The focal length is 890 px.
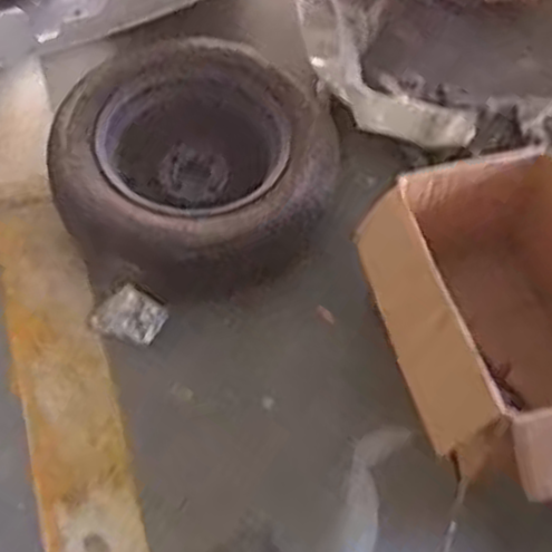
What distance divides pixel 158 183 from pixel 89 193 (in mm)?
181

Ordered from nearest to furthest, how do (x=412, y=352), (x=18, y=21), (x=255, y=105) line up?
(x=412, y=352), (x=255, y=105), (x=18, y=21)

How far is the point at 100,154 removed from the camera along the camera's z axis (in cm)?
152.9

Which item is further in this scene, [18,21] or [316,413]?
[18,21]

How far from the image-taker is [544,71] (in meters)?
1.951

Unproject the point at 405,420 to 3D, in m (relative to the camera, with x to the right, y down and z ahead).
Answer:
(0.201, 0.221, 1.454)

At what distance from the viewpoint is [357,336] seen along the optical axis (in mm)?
1489

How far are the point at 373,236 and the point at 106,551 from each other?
0.605 metres

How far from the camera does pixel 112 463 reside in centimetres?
141.7

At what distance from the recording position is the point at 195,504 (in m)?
1.393

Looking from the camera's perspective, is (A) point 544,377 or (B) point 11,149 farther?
(B) point 11,149

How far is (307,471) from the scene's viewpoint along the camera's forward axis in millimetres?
1404

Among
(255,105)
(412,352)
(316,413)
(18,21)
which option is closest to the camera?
(412,352)

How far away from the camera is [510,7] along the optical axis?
1.894 m

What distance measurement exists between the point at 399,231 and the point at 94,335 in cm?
54.1

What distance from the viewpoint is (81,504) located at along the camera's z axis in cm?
138.2

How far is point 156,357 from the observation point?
150.1cm

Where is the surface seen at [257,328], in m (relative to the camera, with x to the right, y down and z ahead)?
(-0.032, 0.083, 1.486)

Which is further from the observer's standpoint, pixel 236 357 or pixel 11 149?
pixel 11 149

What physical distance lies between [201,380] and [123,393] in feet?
0.423

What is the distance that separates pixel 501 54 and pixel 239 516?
1.145 metres

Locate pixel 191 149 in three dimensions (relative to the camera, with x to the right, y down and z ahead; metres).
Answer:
(-0.160, -0.238, 1.668)

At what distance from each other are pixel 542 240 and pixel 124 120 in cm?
76.5
